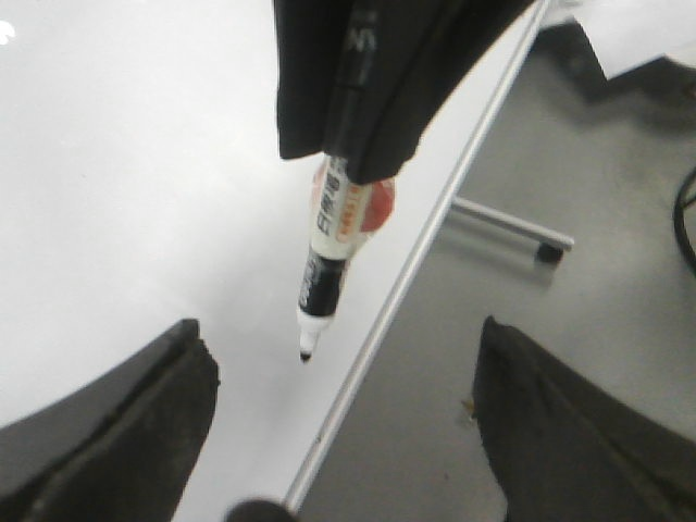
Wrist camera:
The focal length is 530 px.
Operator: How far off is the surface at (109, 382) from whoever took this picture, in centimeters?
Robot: It's about 8.8 centimeters away.
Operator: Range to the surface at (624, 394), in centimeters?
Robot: About 106.4 centimeters.
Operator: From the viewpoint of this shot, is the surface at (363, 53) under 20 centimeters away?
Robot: Yes
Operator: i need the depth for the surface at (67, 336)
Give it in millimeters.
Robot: The depth is 314 millimeters.
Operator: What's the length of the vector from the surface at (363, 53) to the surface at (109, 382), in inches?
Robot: Close to 3.5 inches.
